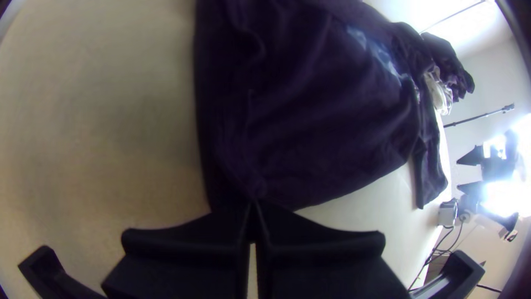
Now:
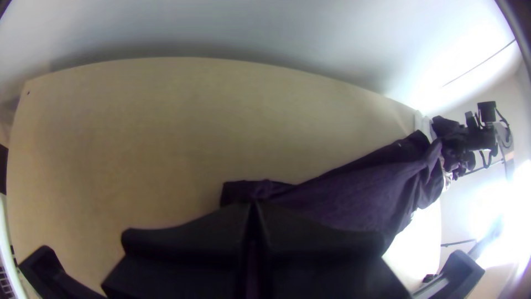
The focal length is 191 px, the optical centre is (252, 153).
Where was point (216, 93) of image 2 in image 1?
out of view
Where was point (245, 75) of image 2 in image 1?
out of view
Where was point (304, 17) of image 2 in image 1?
out of view
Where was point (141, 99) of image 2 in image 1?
out of view
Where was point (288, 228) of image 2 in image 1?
on the gripper
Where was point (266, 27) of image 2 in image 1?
out of view
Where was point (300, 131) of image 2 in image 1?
out of view
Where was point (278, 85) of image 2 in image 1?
out of view
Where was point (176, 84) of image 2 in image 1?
out of view
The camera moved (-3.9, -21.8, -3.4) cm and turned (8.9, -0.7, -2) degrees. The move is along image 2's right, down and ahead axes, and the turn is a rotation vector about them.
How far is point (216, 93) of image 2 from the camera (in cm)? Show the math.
In image 1: out of view, so can't triangulate
Depth by eye ≈ 23.7 cm
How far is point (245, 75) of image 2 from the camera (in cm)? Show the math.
In image 1: out of view, so can't triangulate
Depth by eye ≈ 26.3 cm
